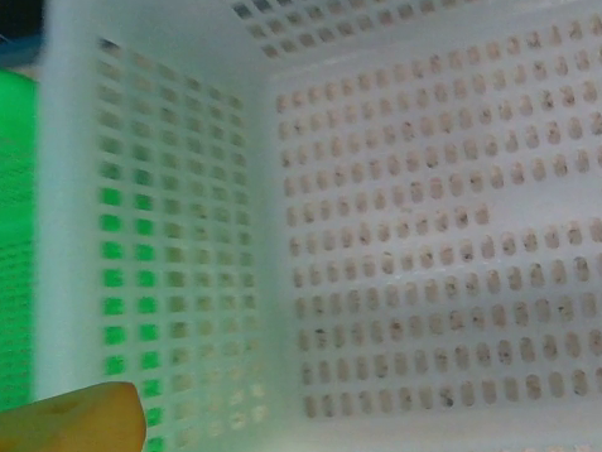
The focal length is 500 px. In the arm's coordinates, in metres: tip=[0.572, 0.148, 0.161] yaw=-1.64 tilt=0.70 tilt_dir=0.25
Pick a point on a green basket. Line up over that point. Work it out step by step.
Green basket: at (0, 97)
Spot straight below the gripper: (455, 359)
Error right in the picture ~ -0.177 m
Error up in the picture ~ 0.109 m
Picture right, in the arm's axes = (cos(yaw), sin(yaw)) = (cos(-1.64), sin(-1.64)) = (-0.069, -0.998)
Picture up, in the arm's axes = (-sin(yaw), cos(yaw)) = (0.998, -0.069)
Move = error right * picture right + error up * picture up = -0.177 * (-0.069, -0.998) + 0.109 * (0.998, -0.069) = (0.121, 0.169) m
New position = tip + move = (0.572, 0.148) + (0.121, 0.169) = (0.693, 0.317) m
Length of the move = sqrt(0.121**2 + 0.169**2) = 0.208 m
Lined up already (within 0.02 m)? 0.208 >= 0.02, so no
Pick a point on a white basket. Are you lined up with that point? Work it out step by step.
White basket: at (399, 186)
Spot straight below the gripper: (455, 359)
Error right in the picture ~ -0.025 m
Error up in the picture ~ 0.082 m
Picture right, in the arm's axes = (cos(yaw), sin(yaw)) = (cos(-1.64), sin(-1.64)) = (-0.069, -0.998)
Picture up, in the arm's axes = (-sin(yaw), cos(yaw)) = (0.998, -0.069)
Move = error right * picture right + error up * picture up = -0.025 * (-0.069, -0.998) + 0.082 * (0.998, -0.069) = (0.084, 0.019) m
New position = tip + move = (0.572, 0.148) + (0.084, 0.019) = (0.656, 0.167) m
Length of the move = sqrt(0.084**2 + 0.019**2) = 0.086 m
Lined up (within 0.02 m)? 0.086 >= 0.02, so no
